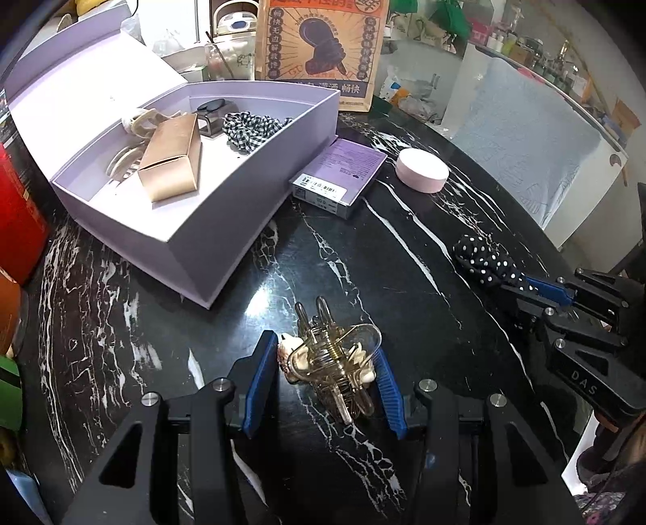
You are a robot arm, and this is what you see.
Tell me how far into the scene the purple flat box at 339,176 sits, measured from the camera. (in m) Close to 0.18 m.
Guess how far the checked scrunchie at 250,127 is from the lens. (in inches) Depth: 9 in.
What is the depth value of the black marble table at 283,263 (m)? I'd estimate 0.15 m.
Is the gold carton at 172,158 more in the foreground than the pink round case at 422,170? Yes.
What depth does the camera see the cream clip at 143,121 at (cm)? About 18 cm.
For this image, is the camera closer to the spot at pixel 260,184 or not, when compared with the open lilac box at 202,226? No.
